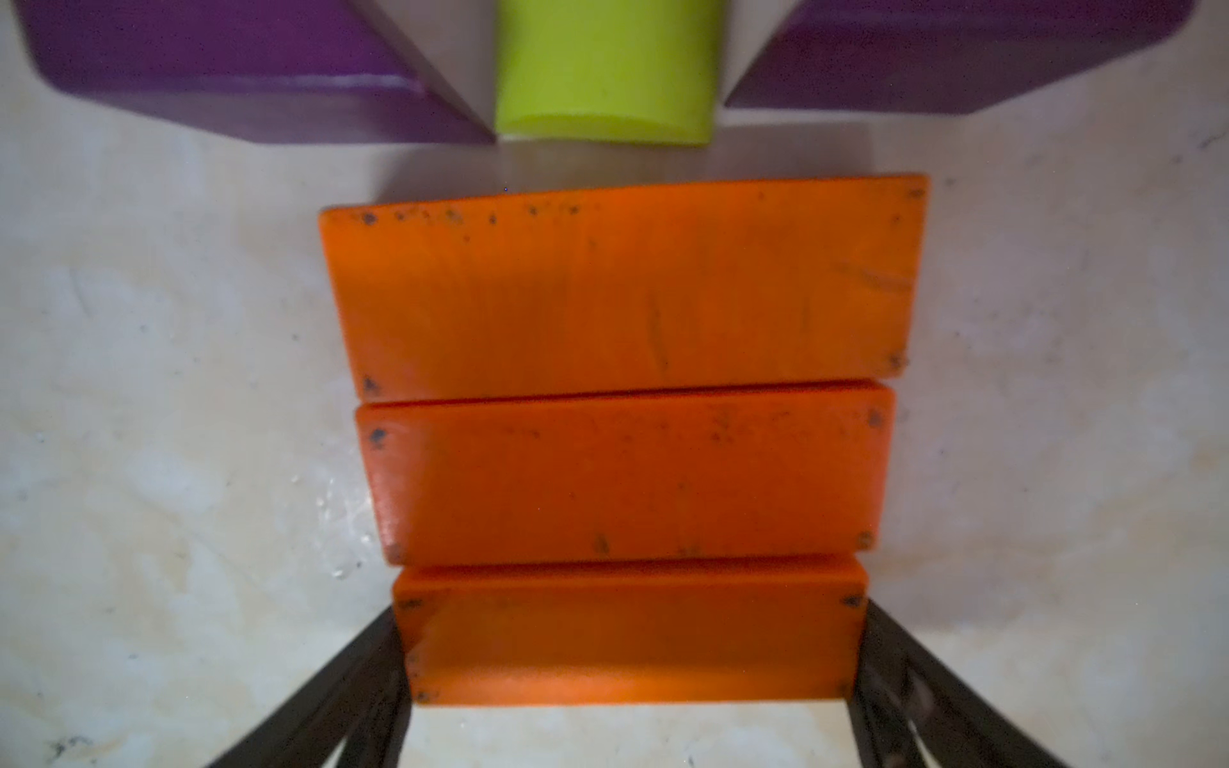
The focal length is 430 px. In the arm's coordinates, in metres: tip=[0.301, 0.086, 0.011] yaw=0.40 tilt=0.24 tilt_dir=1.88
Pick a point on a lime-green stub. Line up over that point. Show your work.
Lime-green stub: at (605, 66)
Where the gripper would land: (618, 625)
Gap right in the image ≈ -0.002 m
Gap up in the image ≈ 0.095 m
Image right, in the arm's axes = (cos(yaw), sin(yaw)) = (cos(0.40), sin(0.40)) = (0.921, 0.389)
Image up, in the arm's axes = (-sin(yaw), cos(yaw)) = (-0.389, 0.921)
Move = gap right × image right + gap up × image up = -0.002 × (0.921, 0.389) + 0.095 × (-0.389, 0.921) = (-0.039, 0.087) m
New position = tip + move = (0.301, 0.086) + (-0.039, 0.087) = (0.262, 0.173) m
Distance to move = √((-0.039)² + 0.087²) = 0.095 m
Lined up before moving (within 0.02 m)? 0.095 ≥ 0.02, so no
